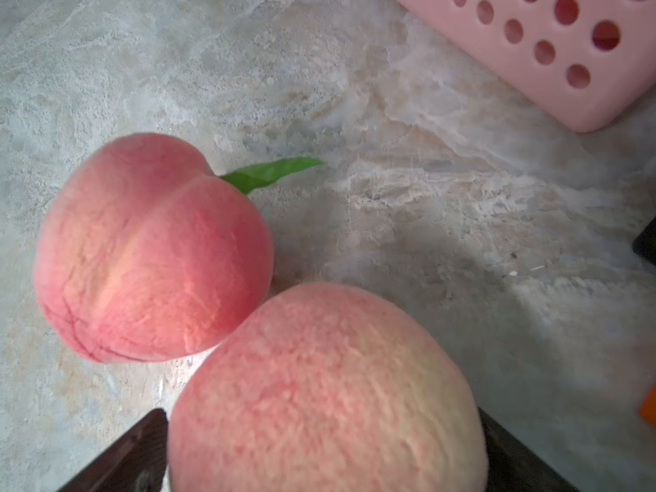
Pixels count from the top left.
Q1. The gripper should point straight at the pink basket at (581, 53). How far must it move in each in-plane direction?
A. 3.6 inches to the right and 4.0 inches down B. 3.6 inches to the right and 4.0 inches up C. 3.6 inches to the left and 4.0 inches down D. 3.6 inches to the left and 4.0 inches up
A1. B. 3.6 inches to the right and 4.0 inches up

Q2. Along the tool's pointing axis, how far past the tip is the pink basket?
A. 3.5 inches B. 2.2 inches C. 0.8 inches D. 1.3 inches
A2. B. 2.2 inches

